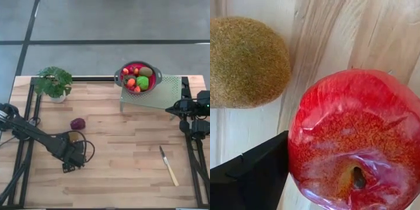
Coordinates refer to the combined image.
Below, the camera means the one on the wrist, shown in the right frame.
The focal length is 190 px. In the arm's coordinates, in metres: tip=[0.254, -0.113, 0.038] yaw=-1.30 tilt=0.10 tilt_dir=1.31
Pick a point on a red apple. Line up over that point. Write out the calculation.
Red apple: at (360, 134)
Spot straight below the gripper: (359, 139)
Error right in the image ≈ 0.000 m
Error up in the image ≈ 0.016 m
Image right, in the arm's axes = (cos(yaw), sin(yaw)) = (cos(-1.30), sin(-1.30)) = (0.267, -0.964)
Image up, in the arm's axes = (-sin(yaw), cos(yaw)) = (0.964, 0.267)
Move = error right × image right + error up × image up = 0.000 × (0.267, -0.964) + 0.016 × (0.964, 0.267) = (0.015, 0.004) m
Target = tip + move = (0.254, -0.113) + (0.015, 0.004) = (0.269, -0.109) m
Length of the move = √(0.015² + 0.004²) = 0.016 m
Lined up before the move (within 0.02 m)? 0.016 < 0.02, so yes
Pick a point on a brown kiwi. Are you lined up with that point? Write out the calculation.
Brown kiwi: at (220, 61)
Spot straight below the gripper: (359, 139)
Error right in the image ≈ -0.068 m
Error up in the image ≈ 0.045 m
Image right, in the arm's axes = (cos(yaw), sin(yaw)) = (cos(-1.30), sin(-1.30)) = (0.267, -0.964)
Image up, in the arm's axes = (-sin(yaw), cos(yaw)) = (0.964, 0.267)
Move = error right × image right + error up × image up = -0.068 × (0.267, -0.964) + 0.045 × (0.964, 0.267) = (0.025, 0.078) m
Target = tip + move = (0.254, -0.113) + (0.025, 0.078) = (0.279, -0.035) m
Length of the move = √(0.025² + 0.078²) = 0.082 m
Lined up (within 0.02 m)? 0.082 ≥ 0.02, so no
